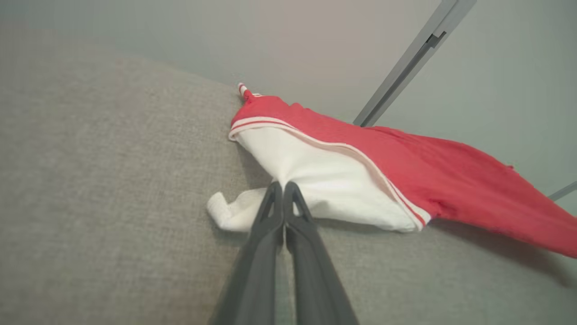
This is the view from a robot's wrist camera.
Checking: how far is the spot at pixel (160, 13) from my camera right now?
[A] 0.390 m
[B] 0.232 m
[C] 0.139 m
A
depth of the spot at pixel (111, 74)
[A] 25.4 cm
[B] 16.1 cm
B
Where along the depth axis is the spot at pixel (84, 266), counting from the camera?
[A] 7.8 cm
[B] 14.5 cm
A
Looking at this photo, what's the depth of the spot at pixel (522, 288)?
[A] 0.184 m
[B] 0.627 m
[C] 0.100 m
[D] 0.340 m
A
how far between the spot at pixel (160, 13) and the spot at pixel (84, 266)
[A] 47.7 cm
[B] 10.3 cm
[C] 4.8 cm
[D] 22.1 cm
A
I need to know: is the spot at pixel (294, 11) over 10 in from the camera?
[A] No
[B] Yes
B
